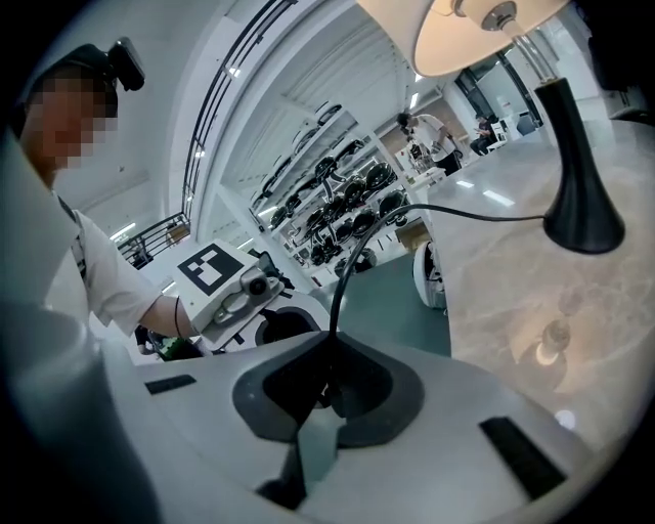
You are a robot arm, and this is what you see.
Between the surface at <300, 289> and the surface at <358, 187>, the distance is 70 inches.
Between the surface at <451, 263> and the surface at <297, 175>, the distance is 93 inches.
Between the surface at <421, 301> and the surface at <448, 224>, the distance is 38 inches.
Of the surface at <448, 224> and the surface at <421, 301>, the shallower in depth is the surface at <448, 224>.
